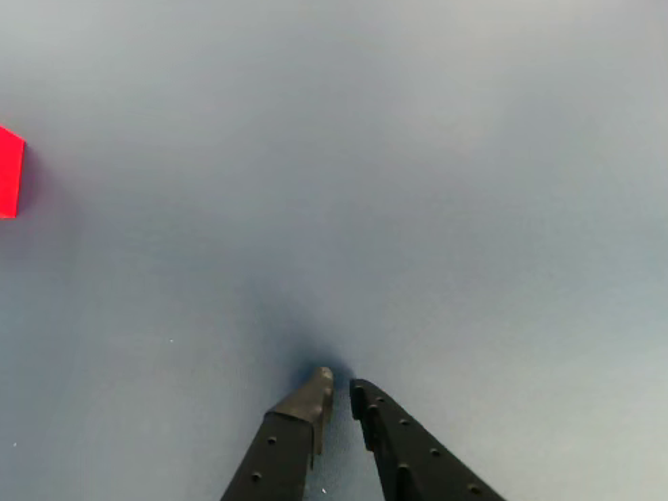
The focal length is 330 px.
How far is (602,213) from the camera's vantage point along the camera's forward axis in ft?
0.449

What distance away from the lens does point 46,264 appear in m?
0.103

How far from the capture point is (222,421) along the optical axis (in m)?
0.112

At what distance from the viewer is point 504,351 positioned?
129mm

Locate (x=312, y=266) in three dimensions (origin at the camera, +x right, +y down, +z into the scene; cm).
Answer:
(-0.8, 0.6, 11.9)

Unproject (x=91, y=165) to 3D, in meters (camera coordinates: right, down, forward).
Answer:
(-0.085, -0.030, 0.108)

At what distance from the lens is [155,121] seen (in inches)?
4.42

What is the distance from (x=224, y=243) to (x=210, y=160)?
0.030 m

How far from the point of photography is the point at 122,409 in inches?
4.17

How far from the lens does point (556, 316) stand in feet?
0.434

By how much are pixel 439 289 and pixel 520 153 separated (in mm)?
58

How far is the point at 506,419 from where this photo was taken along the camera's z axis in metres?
0.128

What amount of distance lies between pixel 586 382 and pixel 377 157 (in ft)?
0.365

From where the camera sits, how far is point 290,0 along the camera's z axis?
0.122m

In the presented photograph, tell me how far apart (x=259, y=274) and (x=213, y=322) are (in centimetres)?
2.4

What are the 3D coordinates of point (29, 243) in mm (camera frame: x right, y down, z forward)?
(-106, -3, 103)

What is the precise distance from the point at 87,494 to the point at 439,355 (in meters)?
0.133

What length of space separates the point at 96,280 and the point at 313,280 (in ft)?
0.249
